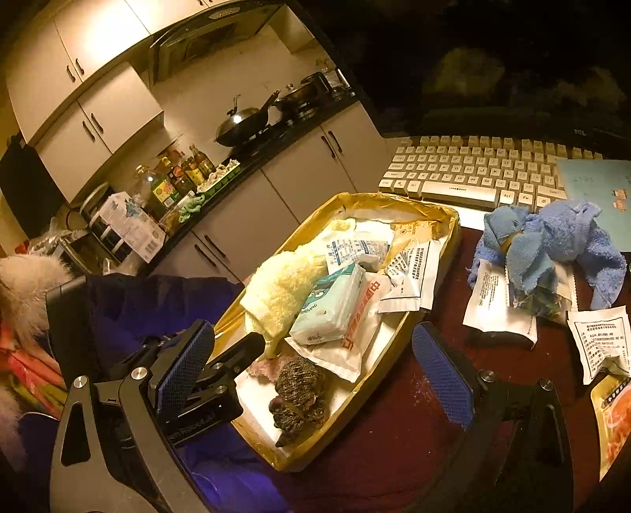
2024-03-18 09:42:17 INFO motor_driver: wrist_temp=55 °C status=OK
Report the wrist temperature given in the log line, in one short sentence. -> The wrist temperature is 55 °C.
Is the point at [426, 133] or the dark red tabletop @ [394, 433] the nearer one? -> dark red tabletop @ [394, 433]
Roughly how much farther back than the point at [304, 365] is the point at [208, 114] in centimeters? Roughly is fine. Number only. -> 88
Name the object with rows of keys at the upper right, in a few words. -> A computer keyboard
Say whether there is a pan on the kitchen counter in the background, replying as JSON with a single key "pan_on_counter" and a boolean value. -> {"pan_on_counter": true}
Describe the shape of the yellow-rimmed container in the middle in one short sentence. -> It is a rectangular tray with rounded corners.
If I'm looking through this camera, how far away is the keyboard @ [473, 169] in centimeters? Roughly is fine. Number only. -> 22
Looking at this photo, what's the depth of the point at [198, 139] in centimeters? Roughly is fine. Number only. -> 104
